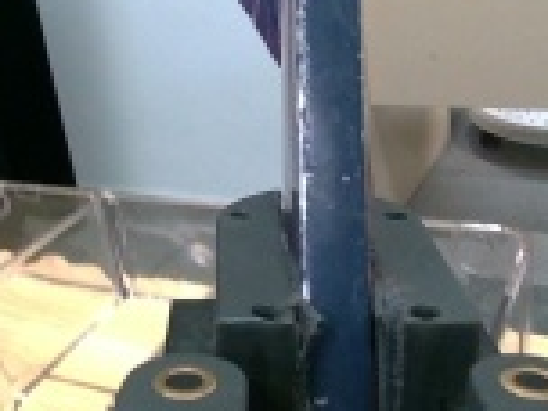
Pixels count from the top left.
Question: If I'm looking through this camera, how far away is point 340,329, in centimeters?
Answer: approx. 8.6 cm

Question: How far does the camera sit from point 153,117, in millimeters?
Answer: approx. 1807 mm

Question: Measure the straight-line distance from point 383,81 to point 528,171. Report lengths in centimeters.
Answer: approx. 56.8 cm

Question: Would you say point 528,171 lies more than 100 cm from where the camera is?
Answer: yes

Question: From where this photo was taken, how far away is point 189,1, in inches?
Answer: approx. 64.0 in

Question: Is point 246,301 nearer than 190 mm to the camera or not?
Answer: yes

